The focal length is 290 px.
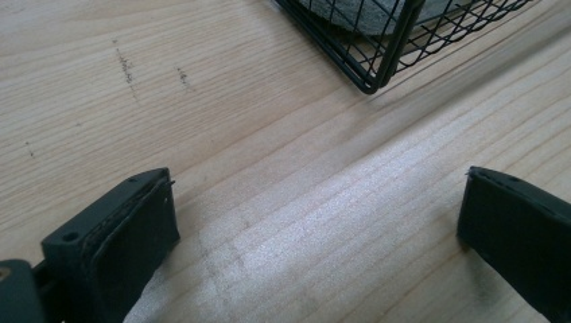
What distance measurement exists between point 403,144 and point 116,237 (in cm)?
9.7

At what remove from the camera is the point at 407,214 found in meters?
0.099

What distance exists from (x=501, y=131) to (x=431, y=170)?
3.5cm

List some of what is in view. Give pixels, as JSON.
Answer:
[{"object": "basket", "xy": [376, 61]}]

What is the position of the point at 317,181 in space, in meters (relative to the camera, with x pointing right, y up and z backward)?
(0.011, -0.007, -0.105)

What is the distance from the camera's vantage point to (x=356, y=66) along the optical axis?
116 mm

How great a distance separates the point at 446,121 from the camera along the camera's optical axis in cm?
11.6

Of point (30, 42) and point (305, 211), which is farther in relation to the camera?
point (30, 42)

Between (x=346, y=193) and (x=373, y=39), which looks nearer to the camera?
(x=346, y=193)

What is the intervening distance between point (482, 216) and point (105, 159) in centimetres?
12.5

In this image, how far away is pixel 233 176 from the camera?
106 mm

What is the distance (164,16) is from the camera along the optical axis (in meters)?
0.145

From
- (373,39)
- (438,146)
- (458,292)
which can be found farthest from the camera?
(373,39)

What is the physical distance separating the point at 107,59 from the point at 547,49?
0.201 meters

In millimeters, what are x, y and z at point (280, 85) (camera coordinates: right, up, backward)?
(-2, 33, -125)

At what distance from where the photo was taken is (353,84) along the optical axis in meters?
0.124

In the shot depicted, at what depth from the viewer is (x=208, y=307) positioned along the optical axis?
0.285 feet

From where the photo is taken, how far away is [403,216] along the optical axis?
0.324 ft
